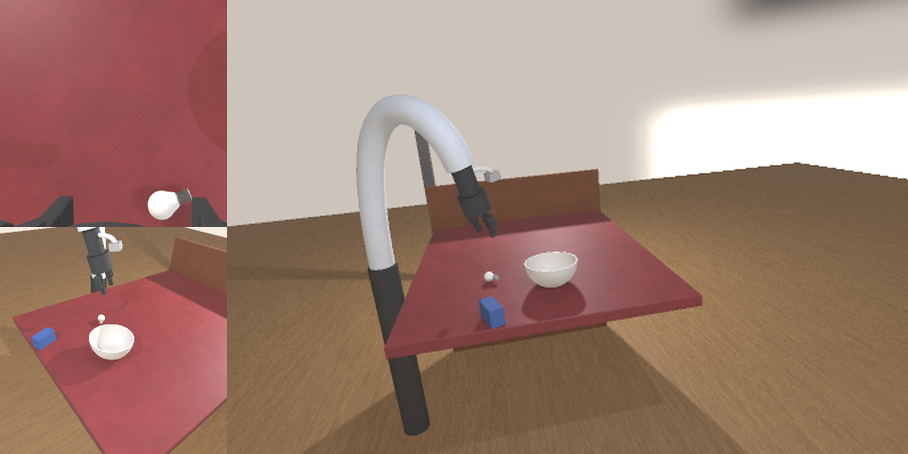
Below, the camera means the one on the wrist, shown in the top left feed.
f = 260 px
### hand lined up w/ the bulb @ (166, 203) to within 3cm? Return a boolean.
false

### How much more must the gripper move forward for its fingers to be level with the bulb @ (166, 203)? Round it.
Estimated 4in.

